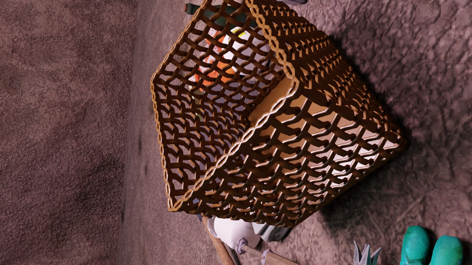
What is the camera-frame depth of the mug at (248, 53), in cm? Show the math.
Edge pixels: (240, 27), (240, 75)
Actual size across the line of sight ≈ 10.3 cm
Apparent size = 75 − 27 = 48 px
Focal length ≈ 340 px
Depth = focal length × actual size / apparent size = 340 × 10.3 / 48 = 73.0 cm
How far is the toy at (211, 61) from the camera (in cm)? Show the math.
Edge pixels: (221, 31), (201, 91)
Actual size across the line of sight ≈ 16.3 cm
Apparent size = √((221 − 201)² + (91 − 31)²) = 63 px
Depth = focal length × actual size / apparent size = 340 × 16.3 / 63 = 88.0 cm
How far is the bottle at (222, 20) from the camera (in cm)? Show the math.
Edge pixels: (187, 3), (254, 27)
Actual size across the line of sight ≈ 16.2 cm
Apparent size = √((254 − 187)² + (27 − 3)²) = 71 px
Depth = focal length × actual size / apparent size = 340 × 16.2 / 71 = 77.6 cm
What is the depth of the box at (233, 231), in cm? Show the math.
Edge pixels: (210, 231), (260, 236)
Actual size across the line of sight ≈ 11.3 cm
Apparent size = √((260 − 210)² + (236 − 231)²) = 50 px
Depth = focal length × actual size / apparent size = 340 × 11.3 / 50 = 76.8 cm
